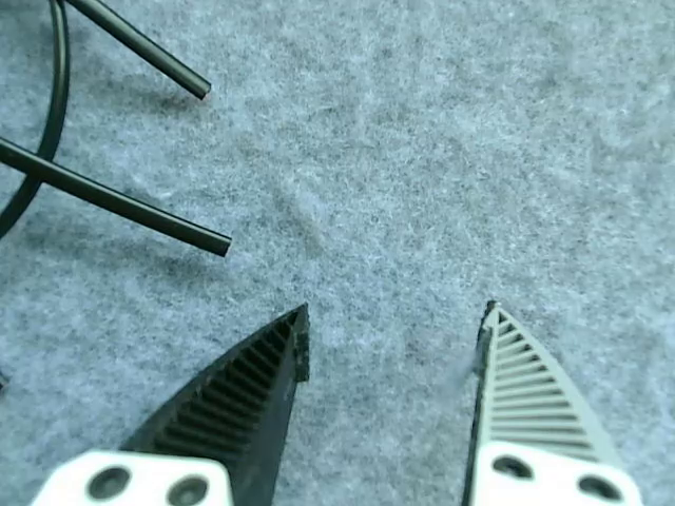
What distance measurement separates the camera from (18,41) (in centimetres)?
12.5

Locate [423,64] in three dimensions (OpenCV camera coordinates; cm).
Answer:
(2.4, -5.3, 13.4)

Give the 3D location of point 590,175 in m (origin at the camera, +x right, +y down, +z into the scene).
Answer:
(0.072, -0.022, 0.137)

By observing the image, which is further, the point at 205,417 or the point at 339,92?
the point at 339,92

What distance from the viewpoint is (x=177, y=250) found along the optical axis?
12.7 cm

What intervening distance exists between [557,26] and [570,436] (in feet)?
0.373

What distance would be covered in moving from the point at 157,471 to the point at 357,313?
71mm

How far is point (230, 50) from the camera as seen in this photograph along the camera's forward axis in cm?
12.9

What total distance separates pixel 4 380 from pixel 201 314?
0.052 metres

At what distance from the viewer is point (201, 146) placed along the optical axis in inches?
5.04

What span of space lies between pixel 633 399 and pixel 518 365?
0.062m

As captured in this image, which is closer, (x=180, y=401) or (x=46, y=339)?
(x=180, y=401)

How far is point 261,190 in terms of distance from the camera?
0.424 feet

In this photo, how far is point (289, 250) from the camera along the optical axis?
0.129m

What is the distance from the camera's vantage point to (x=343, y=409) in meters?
0.130

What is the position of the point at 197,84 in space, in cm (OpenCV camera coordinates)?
(-3.6, -4.4, 12.3)

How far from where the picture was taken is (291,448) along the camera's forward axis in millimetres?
128

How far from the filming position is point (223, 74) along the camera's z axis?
0.129 m

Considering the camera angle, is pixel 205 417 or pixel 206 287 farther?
pixel 206 287

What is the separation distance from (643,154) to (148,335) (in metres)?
0.148

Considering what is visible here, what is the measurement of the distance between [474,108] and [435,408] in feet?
0.278
